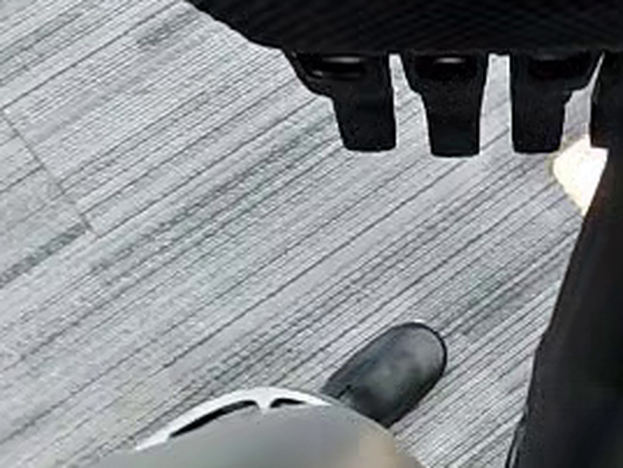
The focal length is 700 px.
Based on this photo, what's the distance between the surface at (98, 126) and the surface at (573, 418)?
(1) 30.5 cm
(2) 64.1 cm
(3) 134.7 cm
2
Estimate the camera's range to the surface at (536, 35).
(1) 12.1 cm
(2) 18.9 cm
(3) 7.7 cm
3
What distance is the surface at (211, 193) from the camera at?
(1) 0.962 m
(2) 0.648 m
2
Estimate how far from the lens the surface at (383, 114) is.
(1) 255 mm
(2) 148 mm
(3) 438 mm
2
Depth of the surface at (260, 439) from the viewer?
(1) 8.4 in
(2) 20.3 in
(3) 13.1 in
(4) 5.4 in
4
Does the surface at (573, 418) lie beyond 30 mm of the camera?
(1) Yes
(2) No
1
